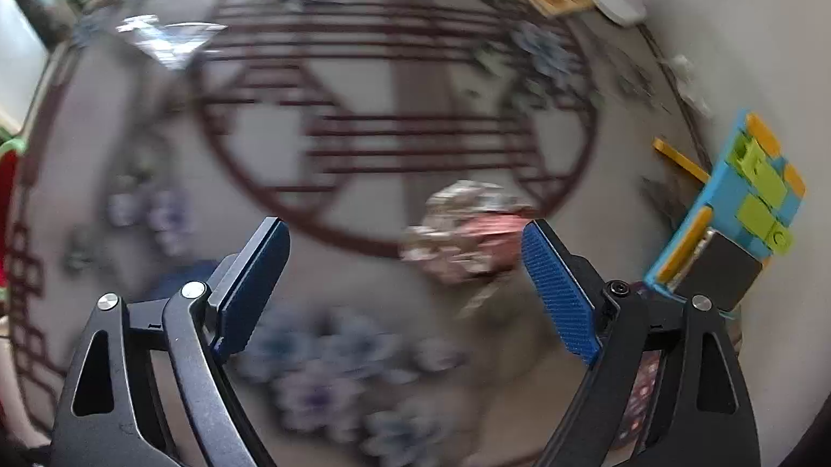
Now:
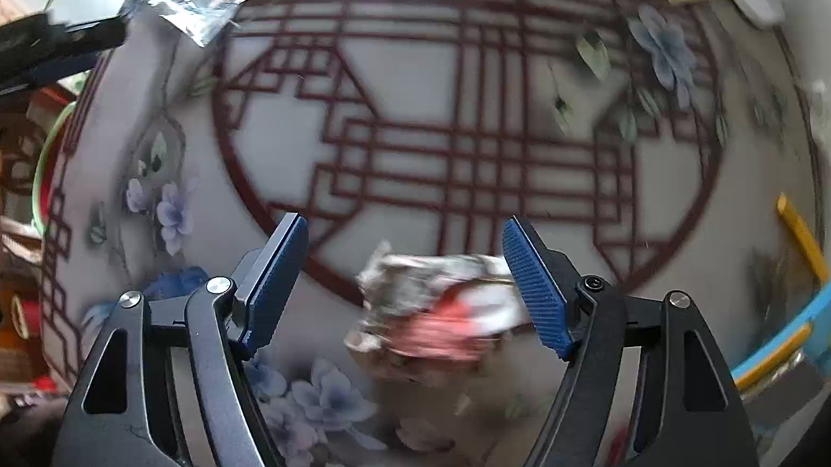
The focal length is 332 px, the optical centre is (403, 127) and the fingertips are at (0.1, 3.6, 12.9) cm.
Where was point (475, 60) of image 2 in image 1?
[408, 69]
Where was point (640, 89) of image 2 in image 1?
[525, 78]
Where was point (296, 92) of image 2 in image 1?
[274, 101]
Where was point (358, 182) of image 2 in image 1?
[341, 161]
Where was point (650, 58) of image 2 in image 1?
[531, 57]
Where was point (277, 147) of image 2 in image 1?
[267, 144]
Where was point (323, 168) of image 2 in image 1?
[310, 154]
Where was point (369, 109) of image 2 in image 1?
[338, 108]
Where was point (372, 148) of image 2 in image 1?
[346, 136]
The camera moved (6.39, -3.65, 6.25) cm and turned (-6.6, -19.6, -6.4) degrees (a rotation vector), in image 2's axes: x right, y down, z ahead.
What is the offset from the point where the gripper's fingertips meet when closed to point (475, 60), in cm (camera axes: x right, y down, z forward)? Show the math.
Match in image 1: (408, 69)
Lens distortion: small
With the camera's turn undone = (408, 69) rotated by (6.6, 19.6, 6.4) degrees = (538, 30)
Parallax in x = 538 − 475 = 63 px
Pixels from centre = 538 − 403 = 135 px
Depth = (focal length × move right − pixels from centre × move ahead) / parallax = (332 × 6.39 − 135 × 6.25) / 63 = (2121.48 − 843.75) / 63 = 1277.73 / 63 = 20.3 cm
Right of the camera ≈ 4.6 cm
Down from the camera ≈ -4.2 cm
Offset = (right, down, depth) − fingertips = (4.6, -4.2, 20.3) − (0.1, 3.6, 12.9) = (4.5, -7.8, 7.4) cm
Between the fingers? no
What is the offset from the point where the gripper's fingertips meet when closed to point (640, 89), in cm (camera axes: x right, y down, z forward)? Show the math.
Match in image 1: (525, 78)
Lens distortion: too large to triangulate
Depth by eye ≈ 19.4 cm
Right of the camera ≈ 17.2 cm
Down from the camera ≈ -2.8 cm
Offset = (right, down, depth) − fingertips = (17.2, -2.8, 19.4) − (0.1, 3.6, 12.9) = (17.1, -6.4, 6.5) cm
Between the fingers? no
